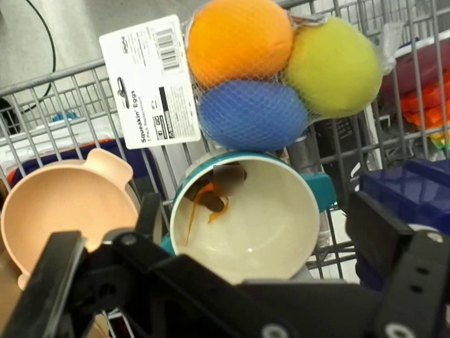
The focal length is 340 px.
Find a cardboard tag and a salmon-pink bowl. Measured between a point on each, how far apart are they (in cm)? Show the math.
Cardboard tag: at (150, 84), depth ≈ 29.3 cm
Salmon-pink bowl: at (65, 202), depth ≈ 33.6 cm
Difference across the image ≈ 13.7 cm
Depth difference = 33.6 - 29.3 = 4.3 cm
Straight-line distance = sqrt(difference across the image^2 + depth difference^2) = sqrt(13.7^2 + 4.3^2) = 14.4 cm
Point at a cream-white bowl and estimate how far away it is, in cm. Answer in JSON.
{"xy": [270, 220], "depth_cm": 34.6}
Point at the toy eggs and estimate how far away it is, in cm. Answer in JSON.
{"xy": [270, 68], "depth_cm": 26.3}
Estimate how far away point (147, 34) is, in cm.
28.0
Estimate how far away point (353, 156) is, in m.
0.343
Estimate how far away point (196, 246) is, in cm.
34.0
